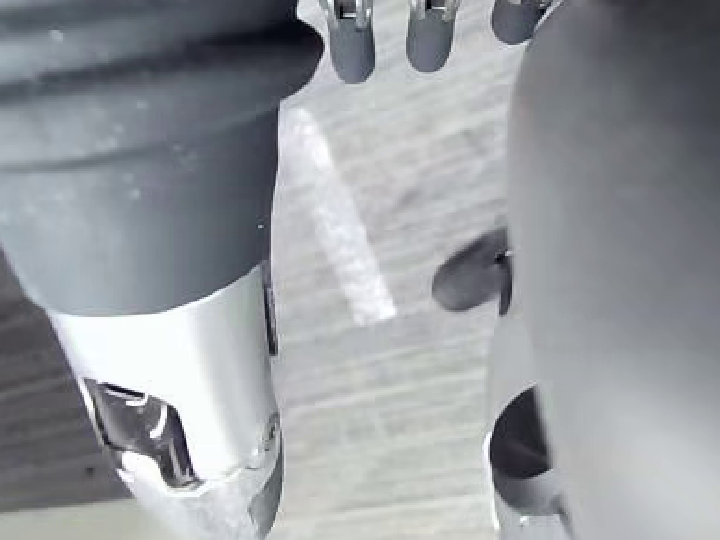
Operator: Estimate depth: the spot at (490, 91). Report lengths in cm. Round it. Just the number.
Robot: 56
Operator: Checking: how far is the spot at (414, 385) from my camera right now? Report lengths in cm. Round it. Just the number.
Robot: 73
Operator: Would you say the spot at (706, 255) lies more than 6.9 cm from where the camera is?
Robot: Yes
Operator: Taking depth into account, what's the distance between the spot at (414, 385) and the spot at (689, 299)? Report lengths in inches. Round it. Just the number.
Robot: 25
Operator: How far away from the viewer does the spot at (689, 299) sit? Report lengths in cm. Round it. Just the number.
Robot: 10
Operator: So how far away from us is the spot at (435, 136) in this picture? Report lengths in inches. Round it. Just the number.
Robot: 24
